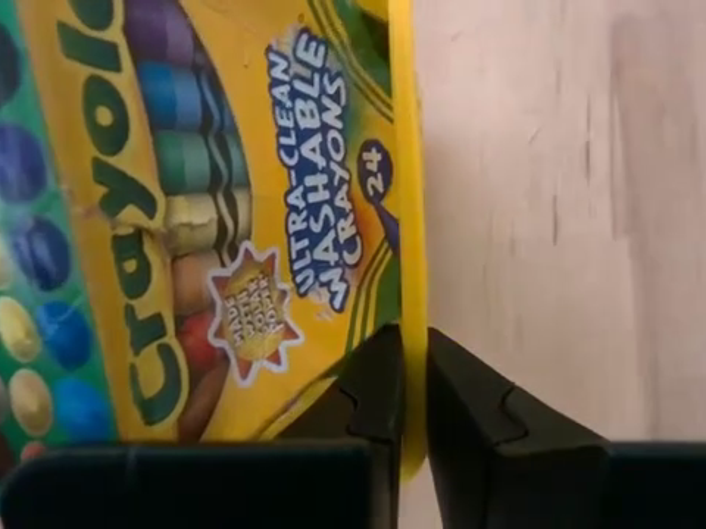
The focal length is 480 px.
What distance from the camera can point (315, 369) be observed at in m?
0.09

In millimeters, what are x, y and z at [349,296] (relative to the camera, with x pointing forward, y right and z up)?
(99, -1, -7)

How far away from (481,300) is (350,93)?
0.269 feet

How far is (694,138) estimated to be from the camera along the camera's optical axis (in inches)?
5.44

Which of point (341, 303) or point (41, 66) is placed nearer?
point (41, 66)

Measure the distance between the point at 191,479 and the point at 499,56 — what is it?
170mm

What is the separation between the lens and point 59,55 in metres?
0.06

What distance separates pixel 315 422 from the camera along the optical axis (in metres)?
0.06

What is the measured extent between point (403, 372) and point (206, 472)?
56 mm

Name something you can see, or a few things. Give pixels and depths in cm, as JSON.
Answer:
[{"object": "crayon box", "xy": [187, 206], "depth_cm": 7.5}]

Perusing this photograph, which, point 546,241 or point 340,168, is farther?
point 546,241

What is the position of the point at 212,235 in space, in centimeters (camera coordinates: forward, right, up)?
(7.8, -2.3, 0.5)

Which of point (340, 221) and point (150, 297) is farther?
point (340, 221)

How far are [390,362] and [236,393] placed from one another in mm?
27

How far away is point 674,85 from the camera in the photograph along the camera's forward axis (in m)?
0.14

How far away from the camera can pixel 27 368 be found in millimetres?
67

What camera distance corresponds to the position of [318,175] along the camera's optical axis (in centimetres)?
9.5

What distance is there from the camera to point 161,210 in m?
0.07
